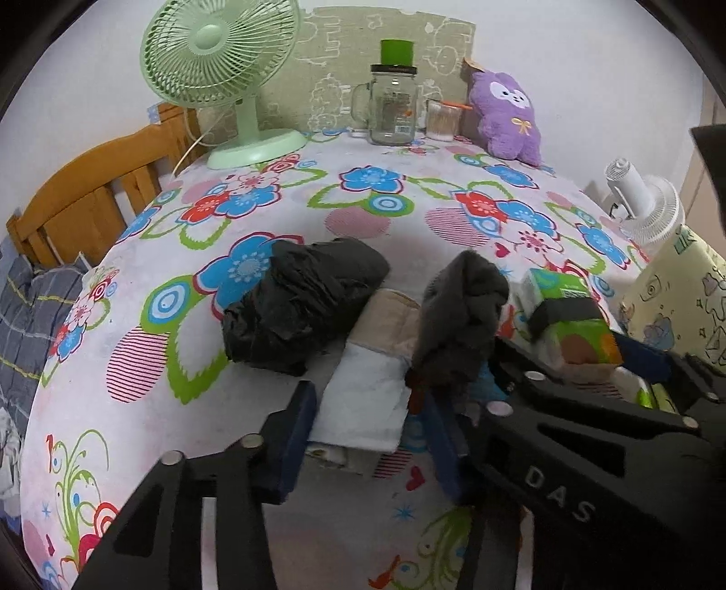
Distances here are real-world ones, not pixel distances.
- the spot at pixel (380, 451) to the spot at pixel (338, 145) dist: 43 cm
- camera range to the spot at pixel (344, 424): 10 cm
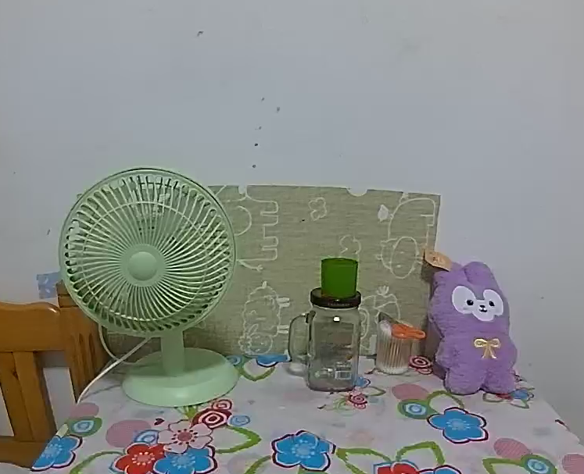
- the spot at pixel (549, 69) to the spot at pixel (34, 428) dist: 116 cm
- camera range to the spot at pixel (59, 326): 73 cm
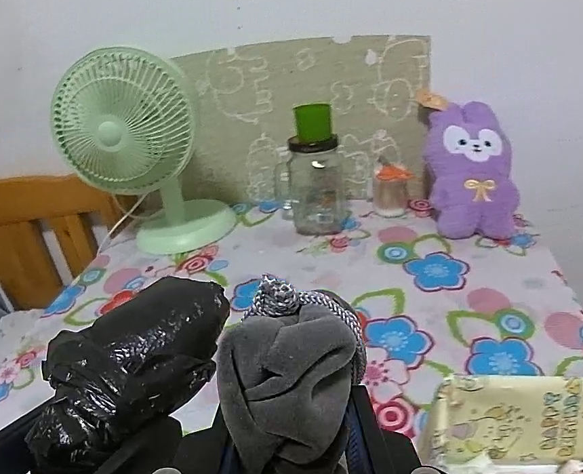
- the spot at pixel (518, 418) to the spot at pixel (504, 173) dist: 42 cm
- camera range to the spot at pixel (78, 201): 78 cm
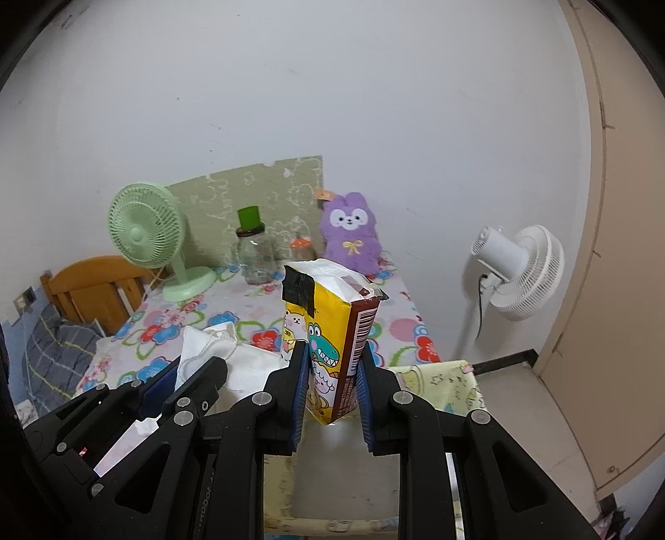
- the spot at pixel (161, 344) to the spot at pixel (171, 97) dist: 66 cm
- camera range to the spot at pixel (161, 344): 43 cm
